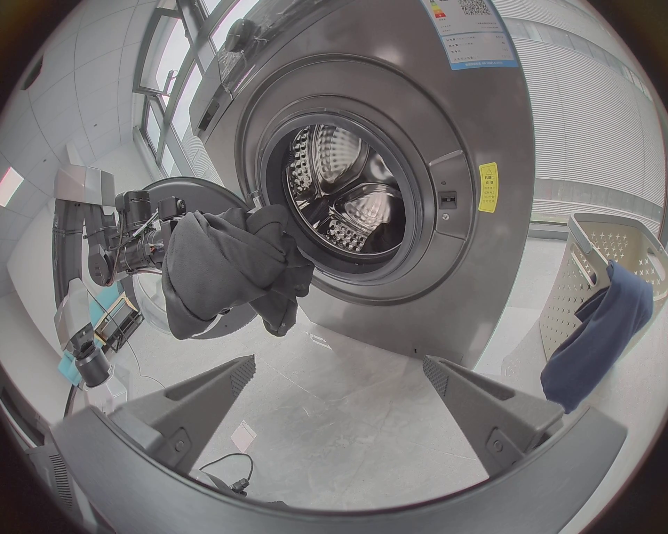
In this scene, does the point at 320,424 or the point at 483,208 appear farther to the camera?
the point at 320,424

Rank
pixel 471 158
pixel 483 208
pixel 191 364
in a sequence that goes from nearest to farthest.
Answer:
pixel 471 158 < pixel 483 208 < pixel 191 364

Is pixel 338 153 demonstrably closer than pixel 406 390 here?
No

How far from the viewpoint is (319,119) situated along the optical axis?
0.633 feet

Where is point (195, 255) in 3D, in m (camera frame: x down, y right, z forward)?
(-0.011, -0.140, 0.154)

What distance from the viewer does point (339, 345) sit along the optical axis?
604 millimetres

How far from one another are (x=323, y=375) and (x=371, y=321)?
0.265 m

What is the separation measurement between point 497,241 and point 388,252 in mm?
216

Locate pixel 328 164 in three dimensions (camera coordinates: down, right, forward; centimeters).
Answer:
(-34.1, -2.0, 55.4)

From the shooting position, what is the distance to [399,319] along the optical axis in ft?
1.240

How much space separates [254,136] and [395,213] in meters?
0.437

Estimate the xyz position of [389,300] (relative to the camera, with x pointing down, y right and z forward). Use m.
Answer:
(0.071, 0.114, 0.366)

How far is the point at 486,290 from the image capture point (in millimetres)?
218

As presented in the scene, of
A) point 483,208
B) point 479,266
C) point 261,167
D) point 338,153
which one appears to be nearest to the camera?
point 483,208

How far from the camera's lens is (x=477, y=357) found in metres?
0.321

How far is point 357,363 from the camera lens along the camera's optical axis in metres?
0.528

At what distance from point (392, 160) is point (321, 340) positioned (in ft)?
2.040

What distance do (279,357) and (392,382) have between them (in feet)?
1.412

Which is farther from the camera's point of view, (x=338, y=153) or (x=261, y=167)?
(x=338, y=153)

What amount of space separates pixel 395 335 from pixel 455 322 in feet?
0.567

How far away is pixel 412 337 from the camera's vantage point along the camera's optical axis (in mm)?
397

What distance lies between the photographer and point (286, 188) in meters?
0.401

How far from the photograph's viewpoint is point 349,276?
385 mm
